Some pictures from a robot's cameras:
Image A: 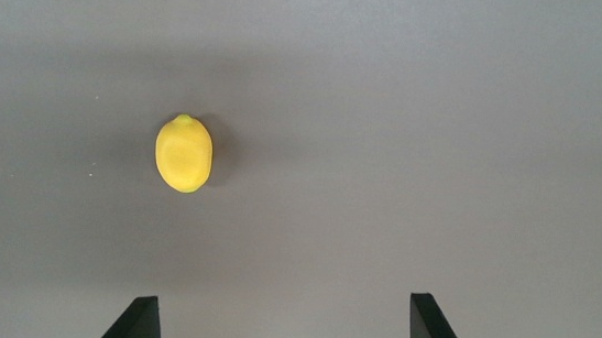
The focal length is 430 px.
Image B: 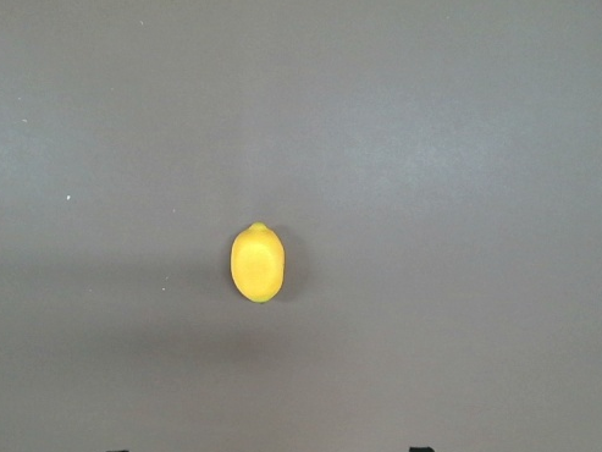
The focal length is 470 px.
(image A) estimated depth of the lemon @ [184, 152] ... 463 mm.
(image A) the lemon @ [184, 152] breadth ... 64 mm.
